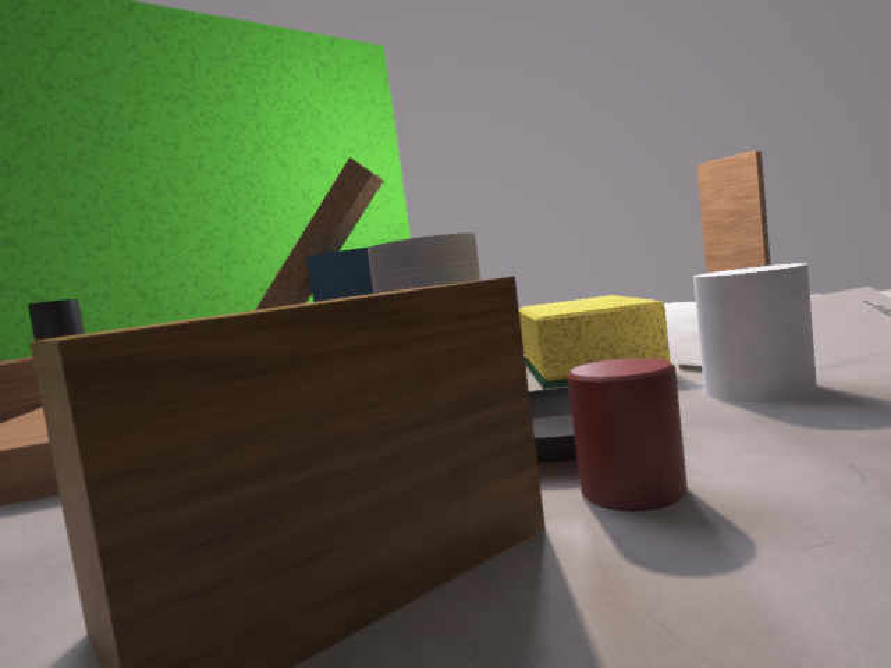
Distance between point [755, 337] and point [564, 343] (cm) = 9.2
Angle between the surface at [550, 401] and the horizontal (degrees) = 43
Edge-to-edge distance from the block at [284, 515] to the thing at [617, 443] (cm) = 1.7
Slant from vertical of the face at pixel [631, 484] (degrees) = 0
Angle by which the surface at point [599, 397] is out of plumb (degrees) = 0
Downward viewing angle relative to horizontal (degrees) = 5
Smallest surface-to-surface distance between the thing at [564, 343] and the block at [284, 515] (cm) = 13.6
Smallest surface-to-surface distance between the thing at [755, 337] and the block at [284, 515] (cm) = 13.3
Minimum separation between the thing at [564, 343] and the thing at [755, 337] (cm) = 3.1
